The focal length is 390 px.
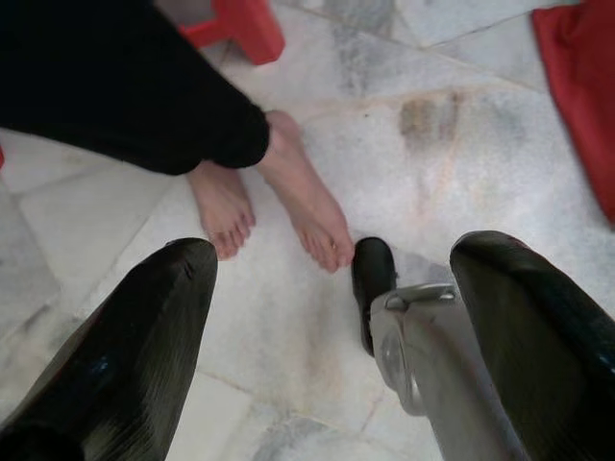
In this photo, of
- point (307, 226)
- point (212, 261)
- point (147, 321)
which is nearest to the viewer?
point (147, 321)

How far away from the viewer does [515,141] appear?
62.5 centimetres

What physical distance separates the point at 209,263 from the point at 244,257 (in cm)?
57.0

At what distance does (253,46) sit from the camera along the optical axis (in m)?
0.599

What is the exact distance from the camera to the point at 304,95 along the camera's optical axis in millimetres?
653

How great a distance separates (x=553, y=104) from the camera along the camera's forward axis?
0.620 meters

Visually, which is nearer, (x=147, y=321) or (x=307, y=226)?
(x=147, y=321)

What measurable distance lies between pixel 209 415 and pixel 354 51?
653mm

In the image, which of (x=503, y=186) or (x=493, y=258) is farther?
(x=503, y=186)

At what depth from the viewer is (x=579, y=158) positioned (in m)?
0.612

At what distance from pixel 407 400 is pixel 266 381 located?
1.238 ft

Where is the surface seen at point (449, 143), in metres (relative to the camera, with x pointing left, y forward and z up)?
(-0.228, 0.634, 0.136)

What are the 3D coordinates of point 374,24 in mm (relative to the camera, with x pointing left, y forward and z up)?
(-109, 647, 336)

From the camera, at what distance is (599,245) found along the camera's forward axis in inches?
24.06

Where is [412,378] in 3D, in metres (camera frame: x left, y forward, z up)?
(-0.081, 0.304, -0.117)

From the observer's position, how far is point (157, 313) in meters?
0.064

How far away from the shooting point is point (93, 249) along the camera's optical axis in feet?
2.272

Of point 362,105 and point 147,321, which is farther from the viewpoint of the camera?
point 362,105

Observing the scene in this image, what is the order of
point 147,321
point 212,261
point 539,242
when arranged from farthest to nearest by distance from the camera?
point 539,242 → point 212,261 → point 147,321

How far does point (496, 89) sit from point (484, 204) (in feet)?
0.609

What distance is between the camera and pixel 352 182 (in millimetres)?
643

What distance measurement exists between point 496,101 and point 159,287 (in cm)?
68.4

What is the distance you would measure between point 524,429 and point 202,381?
660mm
